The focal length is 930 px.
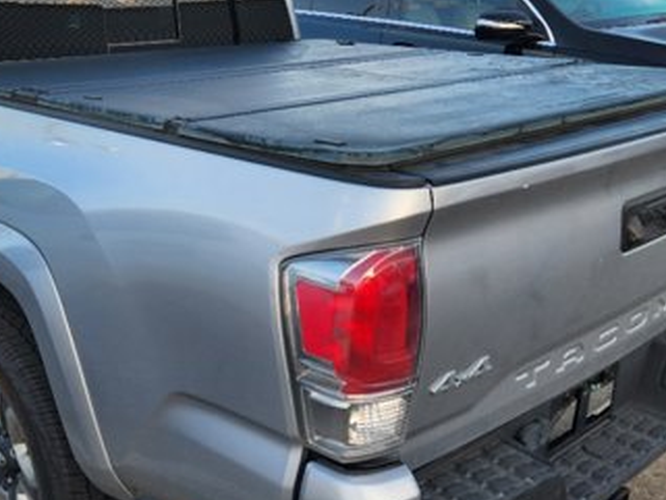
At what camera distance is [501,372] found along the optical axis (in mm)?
1981

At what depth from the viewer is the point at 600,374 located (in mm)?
2436

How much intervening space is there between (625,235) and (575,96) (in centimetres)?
39

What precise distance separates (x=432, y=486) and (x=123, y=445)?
0.67 meters

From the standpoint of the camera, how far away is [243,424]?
1805 mm

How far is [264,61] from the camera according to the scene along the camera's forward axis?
129 inches

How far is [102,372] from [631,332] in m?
1.32

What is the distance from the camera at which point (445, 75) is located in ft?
9.21

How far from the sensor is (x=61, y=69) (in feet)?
9.47

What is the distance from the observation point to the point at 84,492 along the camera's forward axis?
2.25m

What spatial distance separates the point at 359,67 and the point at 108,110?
3.97 feet

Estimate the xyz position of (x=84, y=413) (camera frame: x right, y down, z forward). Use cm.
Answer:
(-56, 37, 207)

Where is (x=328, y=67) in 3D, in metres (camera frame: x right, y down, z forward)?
(-0.02, -0.60, 3.09)

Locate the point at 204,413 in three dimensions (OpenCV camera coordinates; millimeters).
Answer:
(-258, 327, 1857)

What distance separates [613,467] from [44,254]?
1483 millimetres

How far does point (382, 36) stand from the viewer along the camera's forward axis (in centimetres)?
629

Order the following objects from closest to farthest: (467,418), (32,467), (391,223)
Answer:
1. (391,223)
2. (467,418)
3. (32,467)

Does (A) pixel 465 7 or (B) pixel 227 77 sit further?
(A) pixel 465 7

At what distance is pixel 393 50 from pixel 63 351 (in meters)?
1.96

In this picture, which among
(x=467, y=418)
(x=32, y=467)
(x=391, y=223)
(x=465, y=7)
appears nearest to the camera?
(x=391, y=223)

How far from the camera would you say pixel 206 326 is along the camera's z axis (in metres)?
1.78

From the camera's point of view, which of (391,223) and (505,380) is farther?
(505,380)

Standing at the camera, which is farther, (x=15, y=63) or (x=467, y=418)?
(x=15, y=63)
